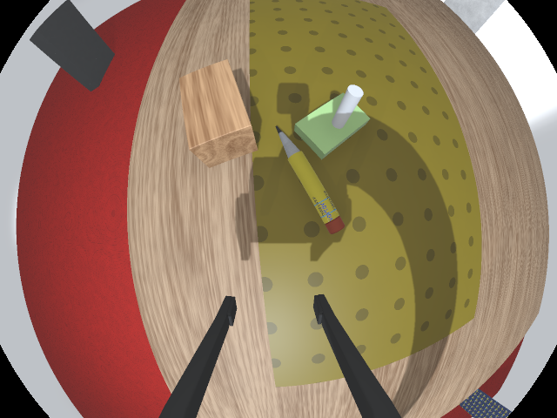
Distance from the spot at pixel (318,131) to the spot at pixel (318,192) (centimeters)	5.9
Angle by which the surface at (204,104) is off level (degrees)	0
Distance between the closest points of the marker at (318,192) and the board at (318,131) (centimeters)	1.2
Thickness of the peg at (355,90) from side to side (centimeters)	1.3
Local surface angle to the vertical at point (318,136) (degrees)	90
